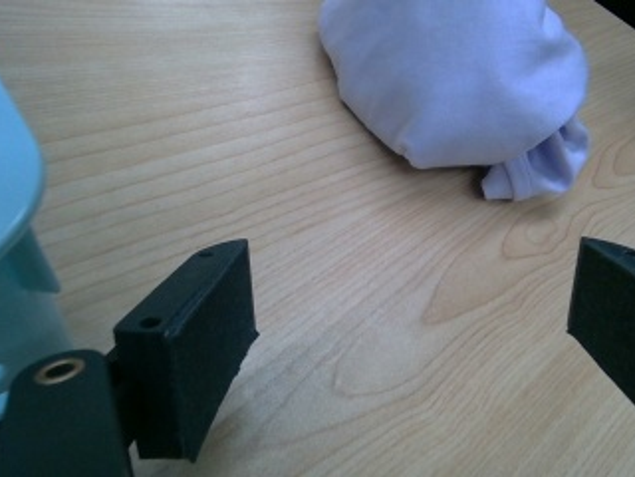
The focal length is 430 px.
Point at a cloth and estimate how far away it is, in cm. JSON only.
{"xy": [461, 74], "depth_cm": 16.6}
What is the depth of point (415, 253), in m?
0.177
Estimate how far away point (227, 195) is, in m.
0.166
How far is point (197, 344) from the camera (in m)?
0.070
